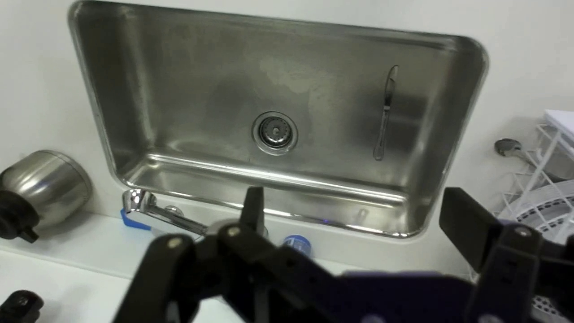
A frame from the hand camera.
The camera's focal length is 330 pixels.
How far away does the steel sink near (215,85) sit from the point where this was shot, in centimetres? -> 75.2 cm.
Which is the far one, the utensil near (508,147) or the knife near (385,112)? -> The knife.
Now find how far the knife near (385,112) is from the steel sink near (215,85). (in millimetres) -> 384 mm.
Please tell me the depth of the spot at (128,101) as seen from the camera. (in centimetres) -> 78.0 cm.
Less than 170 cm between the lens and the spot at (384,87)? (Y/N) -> Y.
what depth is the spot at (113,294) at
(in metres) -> 0.681 m.
